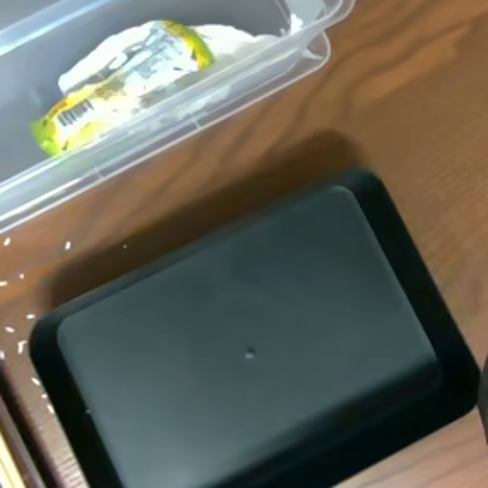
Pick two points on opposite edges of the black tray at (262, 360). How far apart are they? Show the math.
True span ≈ 27.7 cm
Edges: (75, 453), (432, 283)
Apparent span = √((432 − 75)² + (453 − 283)²) = 395 px
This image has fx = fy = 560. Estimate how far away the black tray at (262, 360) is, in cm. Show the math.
Depth = focal length × true span / apparent span = 560 × 27.7 / 395 = 39.3 cm
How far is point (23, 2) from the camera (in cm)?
39.8
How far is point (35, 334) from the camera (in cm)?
38.6
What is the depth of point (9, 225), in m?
0.416
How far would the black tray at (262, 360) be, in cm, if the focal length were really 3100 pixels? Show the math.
Depth = focal length × true span / apparent span = 3100 × 27.7 / 395 = 217.4 cm
